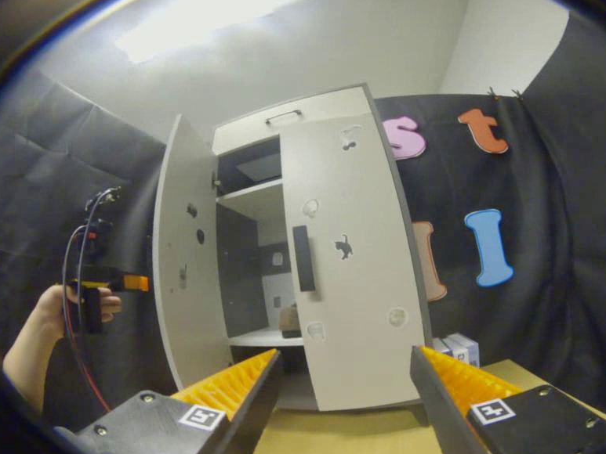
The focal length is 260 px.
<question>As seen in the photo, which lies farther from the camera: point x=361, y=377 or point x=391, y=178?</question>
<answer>point x=391, y=178</answer>
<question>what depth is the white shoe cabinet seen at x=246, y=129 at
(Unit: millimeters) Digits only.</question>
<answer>766</answer>
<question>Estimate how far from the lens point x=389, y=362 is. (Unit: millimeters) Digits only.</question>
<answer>438</answer>
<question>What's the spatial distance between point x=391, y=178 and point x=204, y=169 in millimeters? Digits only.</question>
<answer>507</answer>
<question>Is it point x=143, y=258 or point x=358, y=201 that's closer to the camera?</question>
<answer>point x=358, y=201</answer>
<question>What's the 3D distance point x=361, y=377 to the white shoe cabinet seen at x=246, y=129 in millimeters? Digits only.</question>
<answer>865</answer>
